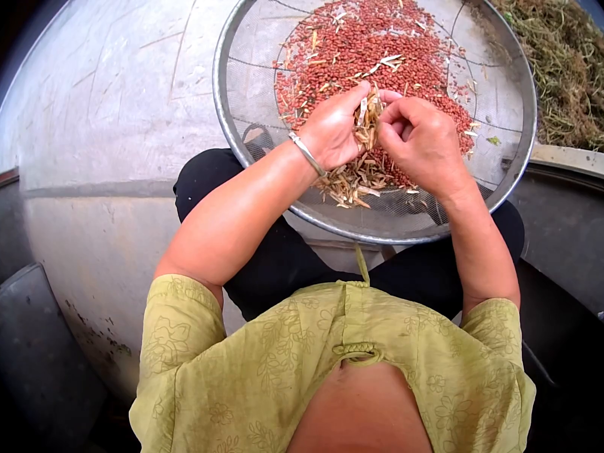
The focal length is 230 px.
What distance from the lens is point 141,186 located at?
2.520 ft

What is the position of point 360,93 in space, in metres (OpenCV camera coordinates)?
(0.059, -0.143, 0.216)

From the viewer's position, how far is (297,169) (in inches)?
9.13

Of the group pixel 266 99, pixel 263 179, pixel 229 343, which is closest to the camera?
pixel 229 343

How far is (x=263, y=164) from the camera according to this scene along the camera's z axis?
0.234 metres

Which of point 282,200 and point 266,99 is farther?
point 266,99

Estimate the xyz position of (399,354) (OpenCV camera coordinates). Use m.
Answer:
(0.093, 0.127, 0.191)

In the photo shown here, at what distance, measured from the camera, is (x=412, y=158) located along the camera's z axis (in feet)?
0.664

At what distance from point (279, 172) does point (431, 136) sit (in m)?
0.150

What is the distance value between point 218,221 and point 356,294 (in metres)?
0.173

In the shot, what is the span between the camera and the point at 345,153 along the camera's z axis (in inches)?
9.67

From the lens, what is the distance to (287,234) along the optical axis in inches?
14.67

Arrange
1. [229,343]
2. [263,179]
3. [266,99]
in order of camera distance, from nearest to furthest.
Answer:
[229,343]
[263,179]
[266,99]

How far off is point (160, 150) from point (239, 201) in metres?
0.692

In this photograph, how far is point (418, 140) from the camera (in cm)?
19.1

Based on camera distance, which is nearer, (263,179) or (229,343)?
(229,343)

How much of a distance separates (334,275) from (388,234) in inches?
7.13

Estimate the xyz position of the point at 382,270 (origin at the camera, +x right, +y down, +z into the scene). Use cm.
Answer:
(17.1, 9.3, 47.2)

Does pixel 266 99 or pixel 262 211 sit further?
pixel 266 99

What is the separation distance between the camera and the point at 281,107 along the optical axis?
341 mm

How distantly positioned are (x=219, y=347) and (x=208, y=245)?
0.107 m

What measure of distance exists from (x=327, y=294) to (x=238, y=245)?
11.0 centimetres

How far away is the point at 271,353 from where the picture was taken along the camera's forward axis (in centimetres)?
17.7
